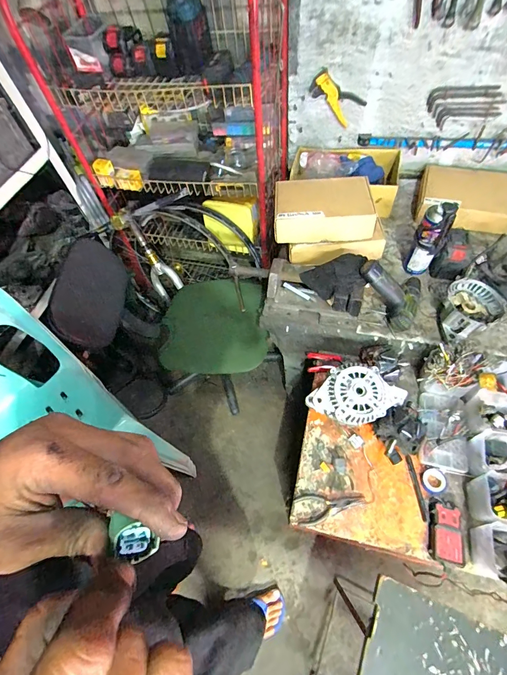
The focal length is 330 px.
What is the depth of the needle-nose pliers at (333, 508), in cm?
73.3
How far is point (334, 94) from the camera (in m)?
1.006
